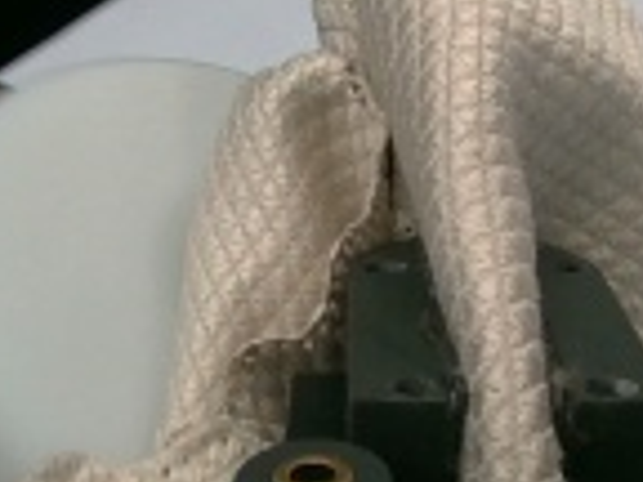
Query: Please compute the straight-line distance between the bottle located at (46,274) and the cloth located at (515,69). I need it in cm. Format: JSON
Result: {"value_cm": 5.9}
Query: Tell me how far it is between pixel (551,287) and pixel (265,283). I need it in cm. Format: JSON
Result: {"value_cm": 3.0}
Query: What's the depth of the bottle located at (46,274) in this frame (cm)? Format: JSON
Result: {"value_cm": 11.6}
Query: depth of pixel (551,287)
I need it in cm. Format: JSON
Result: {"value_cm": 9.3}
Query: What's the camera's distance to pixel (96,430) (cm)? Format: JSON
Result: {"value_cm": 10.1}
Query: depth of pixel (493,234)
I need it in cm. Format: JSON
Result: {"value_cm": 8.7}
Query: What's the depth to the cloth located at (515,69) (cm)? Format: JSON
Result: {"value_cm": 9.8}
